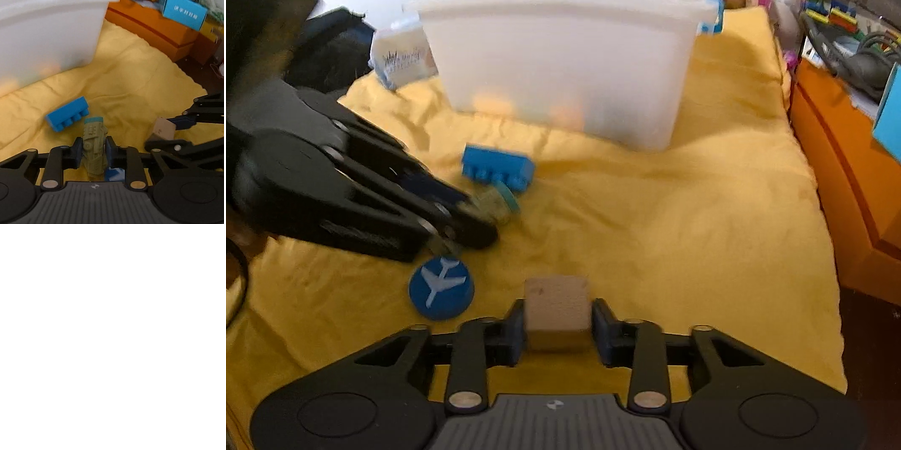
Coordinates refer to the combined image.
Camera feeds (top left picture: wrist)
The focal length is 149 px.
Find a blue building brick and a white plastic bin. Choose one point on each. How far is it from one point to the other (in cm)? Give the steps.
Blue building brick: pixel (67, 113), depth ≈ 16.5 cm
White plastic bin: pixel (24, 45), depth ≈ 15.9 cm
Gap in the image plane ≈ 10.2 cm
Depth gap = 16.5 - 15.9 = 0.6 cm
Total distance = sqrt(gap in the image plane^2 + depth gap^2) = sqrt(10.2^2 + 0.6^2) = 10.2 cm
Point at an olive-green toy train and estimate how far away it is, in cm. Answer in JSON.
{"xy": [94, 144], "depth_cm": 14.5}
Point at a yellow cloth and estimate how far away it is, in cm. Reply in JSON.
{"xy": [123, 77], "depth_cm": 24.4}
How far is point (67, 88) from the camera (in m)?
0.225
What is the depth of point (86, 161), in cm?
14.5
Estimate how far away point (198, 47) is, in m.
0.330
